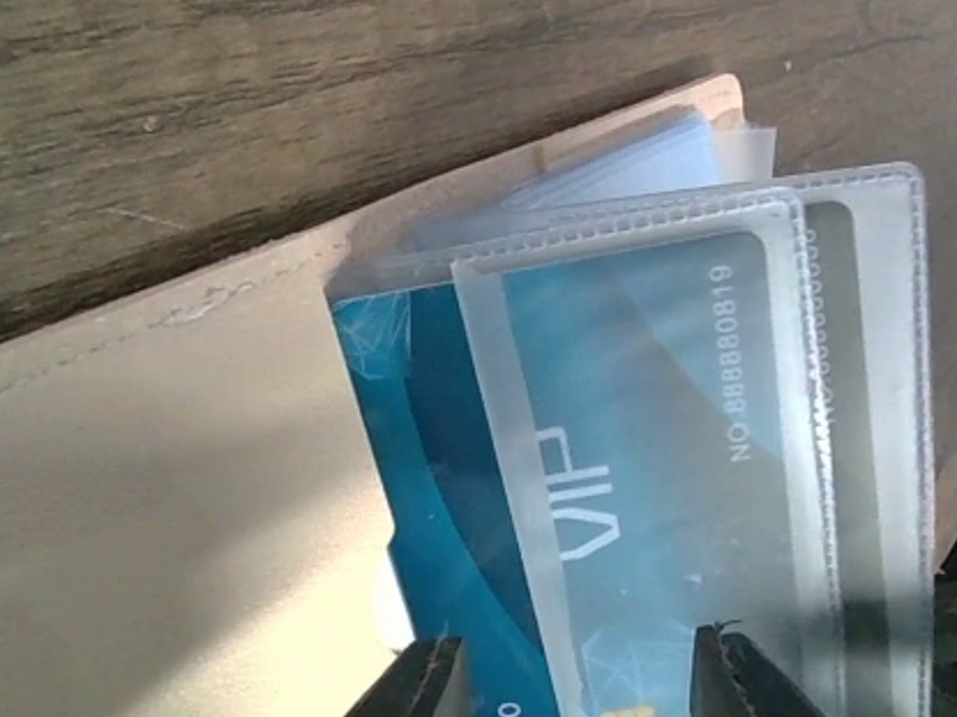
Would the gripper still be short of the blue credit card at (646, 346) after advancing 6.1 cm in the direction it points?
Answer: no
How far left or right should I steer the arm to line up with the blue credit card at (646, 346)? Use centimeters.
Answer: right by 0.8 cm
What's the image-vertical offset of the blue credit card at (646, 346) from the gripper's line in the wrist camera? Use centimeters.
Answer: up by 2.8 cm
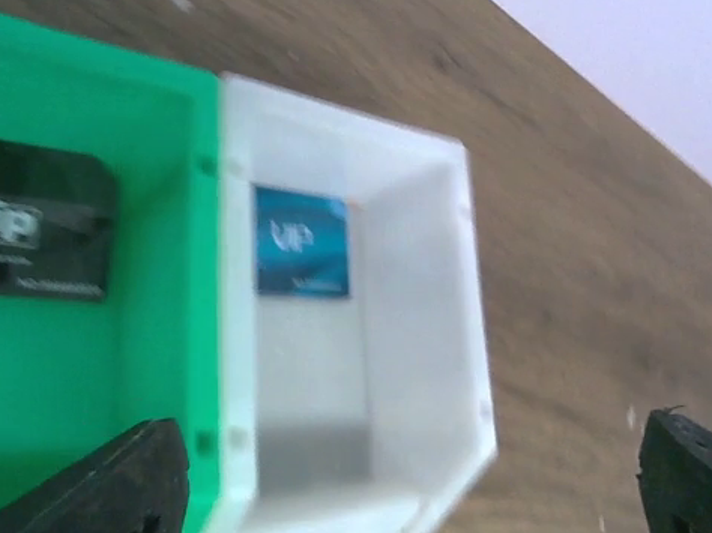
Would the gripper still be short of the black credit card after advancing 7.2 cm in the direction it points?
Answer: yes
How far left or right should I steer the arm to line up with the black credit card? Use centimeters.
Answer: left by 14.8 cm
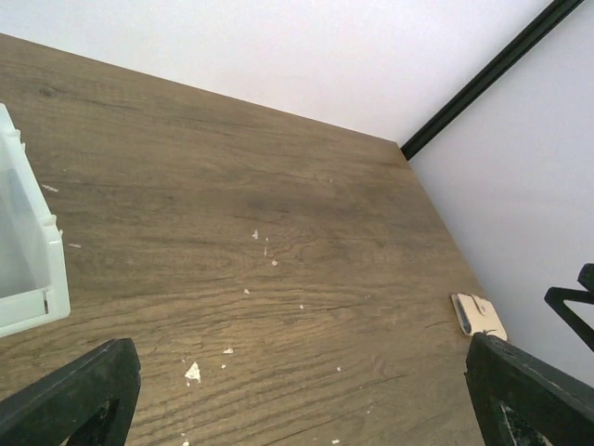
Would the gripper still be short of the white bin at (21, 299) after advancing 30 cm in the direction it points?
Answer: no
How far left or right should I steer the arm to line up with the white bin? Use centimeters.
Answer: left by 20.2 cm
